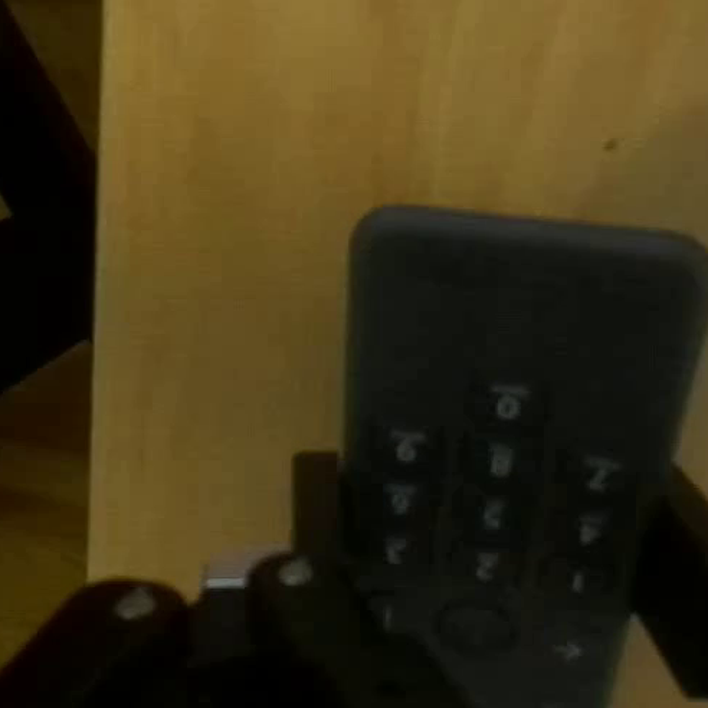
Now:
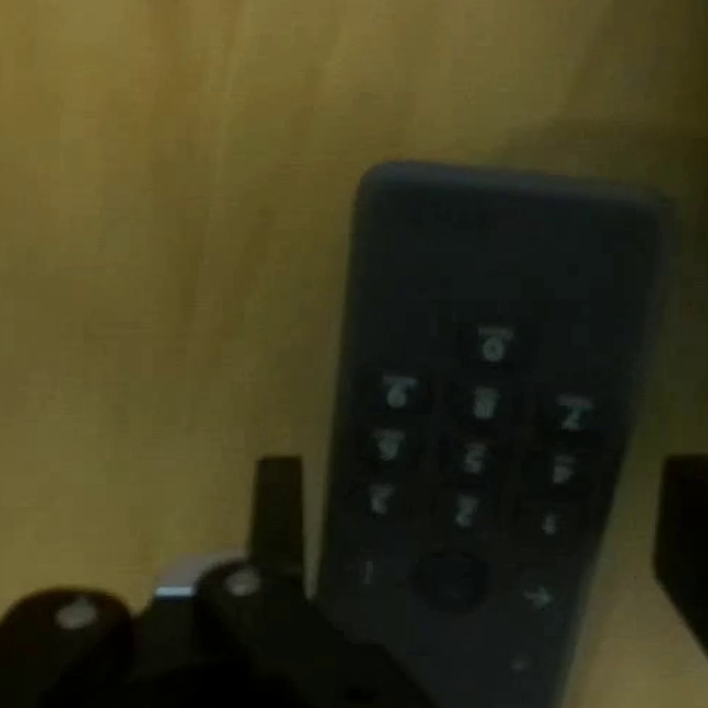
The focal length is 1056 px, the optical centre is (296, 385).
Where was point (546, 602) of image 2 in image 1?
moved
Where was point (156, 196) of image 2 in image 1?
[374, 189]
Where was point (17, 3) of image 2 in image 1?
[233, 6]
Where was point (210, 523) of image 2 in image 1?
hidden
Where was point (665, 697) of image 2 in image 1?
out of view
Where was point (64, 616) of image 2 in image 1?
on the gripper
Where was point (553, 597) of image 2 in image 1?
moved
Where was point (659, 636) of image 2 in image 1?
out of view
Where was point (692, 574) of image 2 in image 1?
on the gripper
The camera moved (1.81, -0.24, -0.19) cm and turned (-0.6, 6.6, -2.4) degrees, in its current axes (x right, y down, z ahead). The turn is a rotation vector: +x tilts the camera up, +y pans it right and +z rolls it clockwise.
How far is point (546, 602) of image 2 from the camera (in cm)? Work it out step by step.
Match in image 1: it moved, so can't triangulate
Depth by eye ~ 17.5 cm
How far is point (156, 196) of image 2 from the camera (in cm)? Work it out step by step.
Match in image 1: (374, 189)
Lens distortion: small
With the camera's turn undone = (374, 189) rotated by (0.6, -6.6, 2.4) degrees = (261, 179)
Parallax in x = 261 - 156 = 105 px
Pixels from centre = 261 - 296 = -35 px
Depth = (focal length * move right - pixels from centre * move ahead) / parallax = (1056 * 1.81 - (-35) * (-0.19)) / 105 = (1911.36 - 6.65) / 105 = 1904.71 / 105 = 18.1 cm
